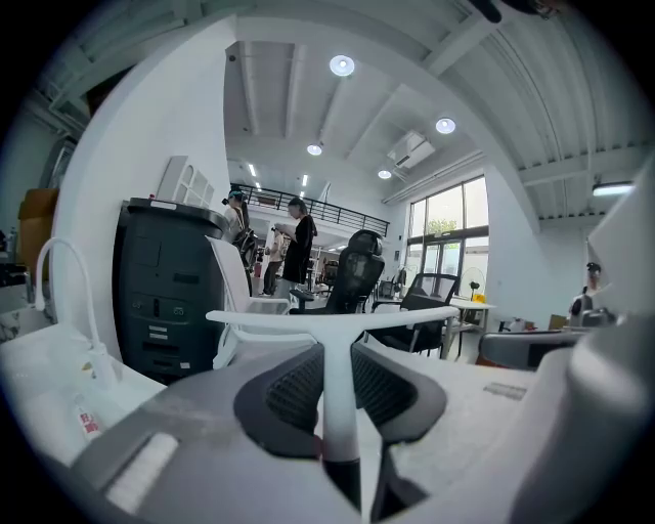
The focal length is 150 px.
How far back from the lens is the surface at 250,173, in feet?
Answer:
16.9 feet.
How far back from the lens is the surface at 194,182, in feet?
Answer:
5.3 feet.
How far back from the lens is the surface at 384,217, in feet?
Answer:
21.2 feet.
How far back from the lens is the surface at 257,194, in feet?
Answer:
18.2 feet.
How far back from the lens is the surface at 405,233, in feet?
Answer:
18.5 feet.
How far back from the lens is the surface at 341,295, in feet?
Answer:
3.3 feet.
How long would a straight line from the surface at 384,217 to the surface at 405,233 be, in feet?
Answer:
4.4 feet.
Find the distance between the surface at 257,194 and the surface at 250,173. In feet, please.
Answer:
3.0 feet.
